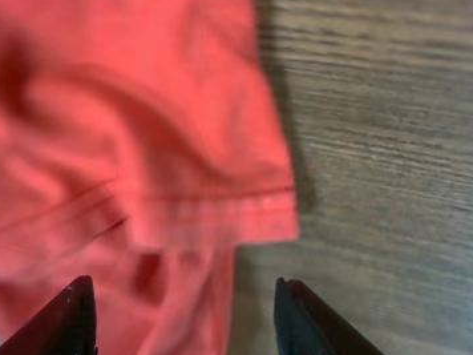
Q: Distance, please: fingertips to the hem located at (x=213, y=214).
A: 0.036 metres
